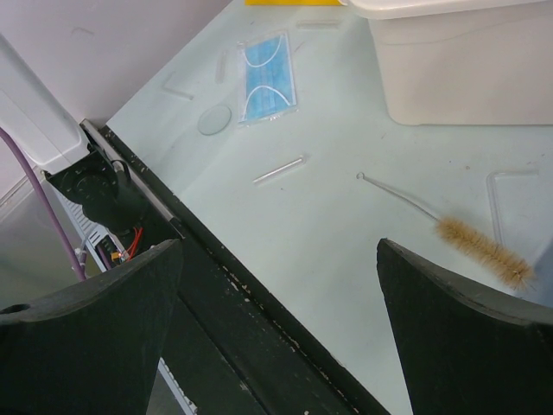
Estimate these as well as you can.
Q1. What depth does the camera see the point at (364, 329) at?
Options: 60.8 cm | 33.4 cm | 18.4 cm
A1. 33.4 cm

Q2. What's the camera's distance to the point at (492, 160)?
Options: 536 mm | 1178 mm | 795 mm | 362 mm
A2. 362 mm

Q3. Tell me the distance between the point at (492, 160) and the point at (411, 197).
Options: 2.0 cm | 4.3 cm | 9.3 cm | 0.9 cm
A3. 9.3 cm

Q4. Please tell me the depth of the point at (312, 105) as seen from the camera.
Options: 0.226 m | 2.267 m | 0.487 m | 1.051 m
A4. 0.487 m

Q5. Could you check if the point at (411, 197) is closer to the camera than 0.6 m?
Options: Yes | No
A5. Yes

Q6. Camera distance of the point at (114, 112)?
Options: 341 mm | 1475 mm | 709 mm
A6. 709 mm

